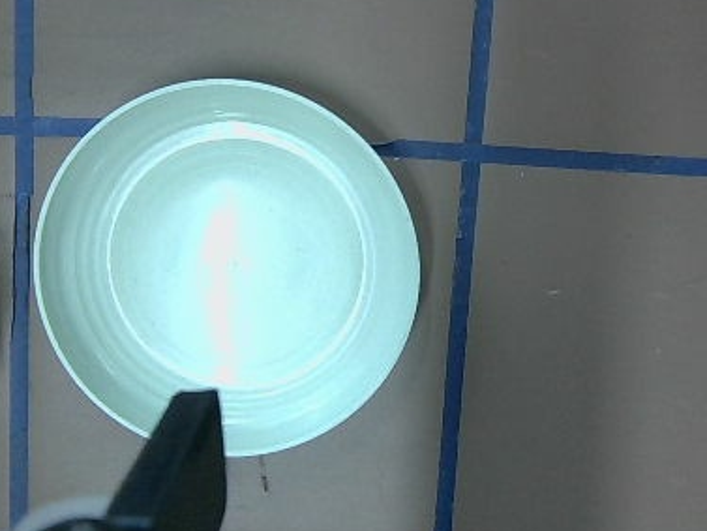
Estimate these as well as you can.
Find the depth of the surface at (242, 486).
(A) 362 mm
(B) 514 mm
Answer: (B)
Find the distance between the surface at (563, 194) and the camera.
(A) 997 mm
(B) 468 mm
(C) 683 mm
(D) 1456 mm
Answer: (B)
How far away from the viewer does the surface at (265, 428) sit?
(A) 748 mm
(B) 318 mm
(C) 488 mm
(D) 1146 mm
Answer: (C)
